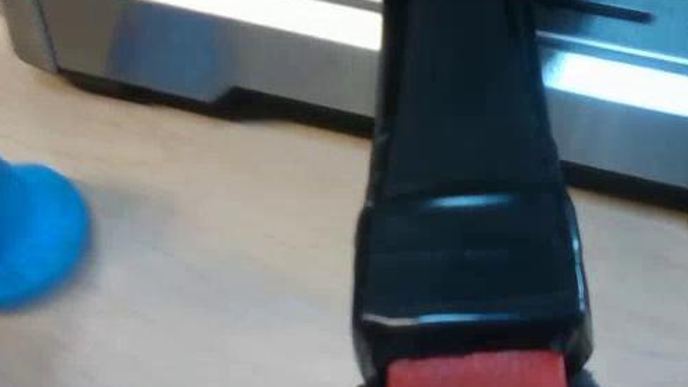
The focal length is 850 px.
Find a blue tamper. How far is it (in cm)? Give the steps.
Location: (31, 234)
Opposite edges: (43, 166), (43, 297)
Span in pixels = 297 - 166 = 131 px
Real span ≈ 4.2 cm
Distance = focal length · real span / span in pixels = 850 · 4.2 / 131 = 27.3 cm
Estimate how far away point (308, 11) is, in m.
0.253
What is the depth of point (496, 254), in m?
0.093
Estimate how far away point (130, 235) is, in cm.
27.7
